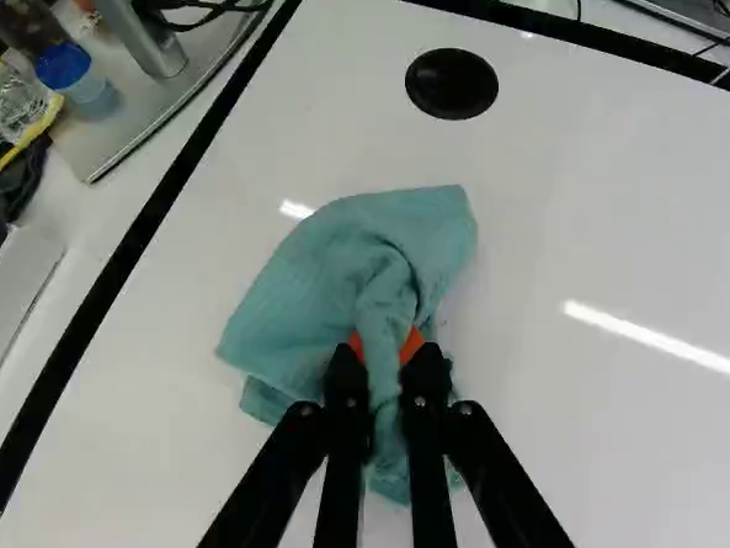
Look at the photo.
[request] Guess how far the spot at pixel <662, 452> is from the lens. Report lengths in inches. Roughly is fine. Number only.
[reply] 7
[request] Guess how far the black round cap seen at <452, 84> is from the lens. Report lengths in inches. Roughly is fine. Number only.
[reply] 11
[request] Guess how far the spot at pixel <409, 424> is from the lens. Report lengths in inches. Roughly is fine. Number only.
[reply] 5
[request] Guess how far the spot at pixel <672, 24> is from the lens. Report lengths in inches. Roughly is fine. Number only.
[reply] 11
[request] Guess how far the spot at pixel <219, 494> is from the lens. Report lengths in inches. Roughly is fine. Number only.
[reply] 7
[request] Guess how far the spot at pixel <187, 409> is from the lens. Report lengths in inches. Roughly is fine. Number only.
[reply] 8
